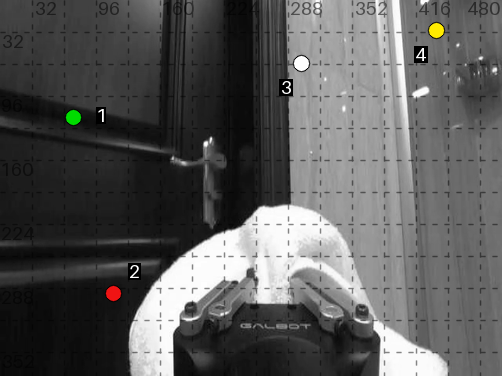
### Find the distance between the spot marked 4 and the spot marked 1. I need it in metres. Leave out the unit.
1.436

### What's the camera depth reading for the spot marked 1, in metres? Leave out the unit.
0.441

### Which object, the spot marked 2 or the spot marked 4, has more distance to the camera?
spot marked 4

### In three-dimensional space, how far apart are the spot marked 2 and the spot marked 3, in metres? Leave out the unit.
0.546

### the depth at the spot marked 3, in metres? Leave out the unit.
0.623

